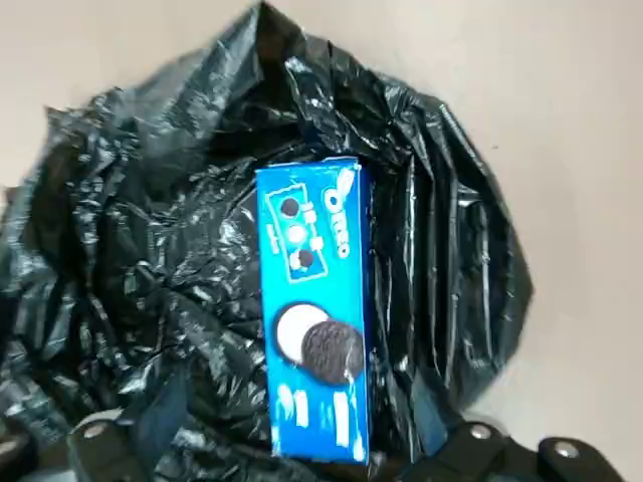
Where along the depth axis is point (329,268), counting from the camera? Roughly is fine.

~22 centimeters.

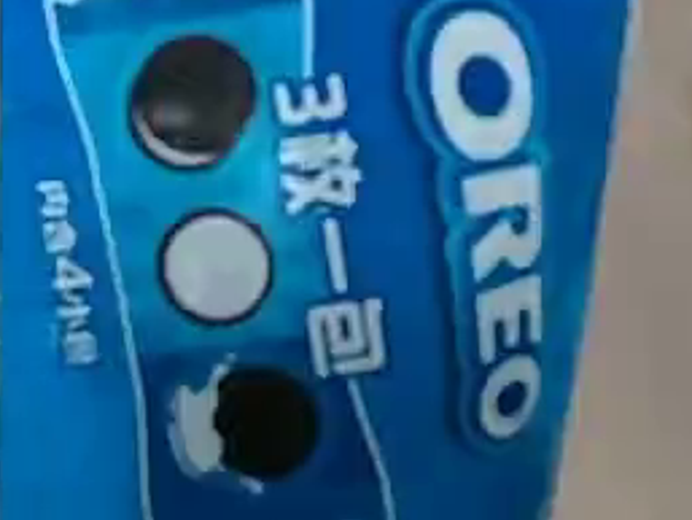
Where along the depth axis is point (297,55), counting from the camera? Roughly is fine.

~8 centimeters.

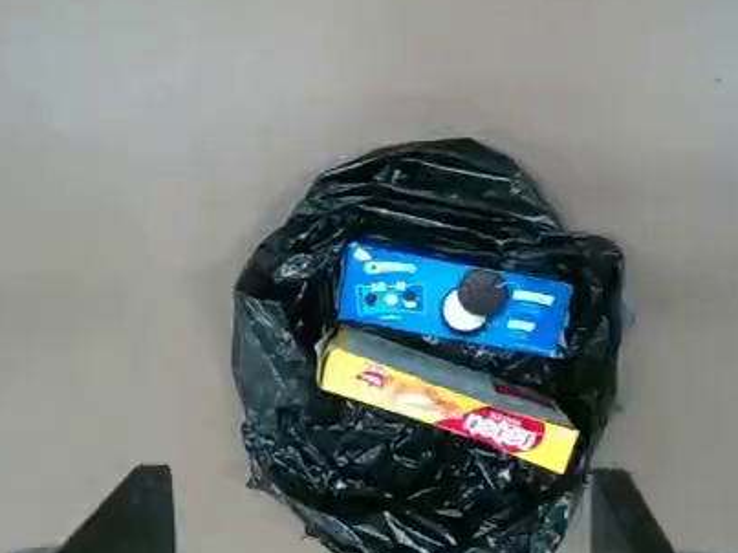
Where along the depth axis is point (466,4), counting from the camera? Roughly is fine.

~56 centimeters.

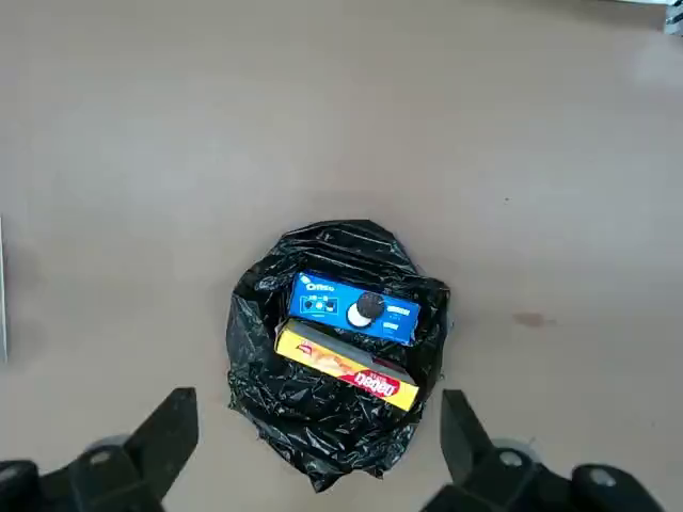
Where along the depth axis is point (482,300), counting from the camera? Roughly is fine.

~65 centimeters.

